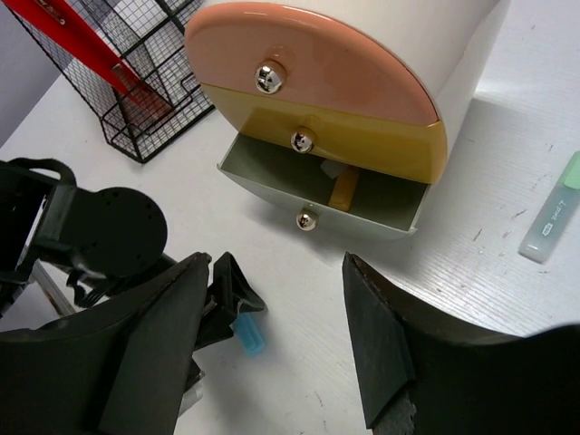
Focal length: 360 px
- If I'm looking through this camera, how far away is the spot at pixel (x=366, y=297)? [m]
- 0.111 m
- If you measured straight from the spot at pixel (x=375, y=324) to the spot at pixel (x=136, y=76) with a ruler, what would you get? [m]
- 0.571 m
- How much distance separates the camera from the spot at pixel (x=136, y=76)? [m]
- 0.540 m
- Quick one: the spot at pixel (x=299, y=362) or the spot at pixel (x=152, y=270), which is farther out from the camera?
- The spot at pixel (x=299, y=362)
- Quick one: the spot at pixel (x=25, y=140) nearer the lens than the spot at pixel (x=175, y=225)? Return a boolean.
- False
- The spot at pixel (x=375, y=324) is how far from the camera? [m]
- 0.099 m
